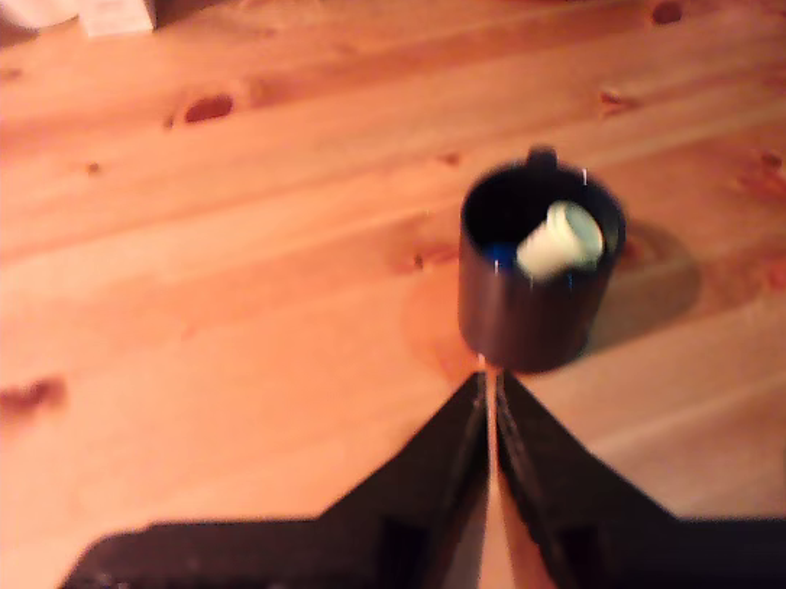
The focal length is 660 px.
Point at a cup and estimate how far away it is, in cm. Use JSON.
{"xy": [524, 321], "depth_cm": 32.8}
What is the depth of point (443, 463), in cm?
9.3
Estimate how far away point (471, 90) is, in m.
0.528
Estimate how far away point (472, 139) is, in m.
0.493
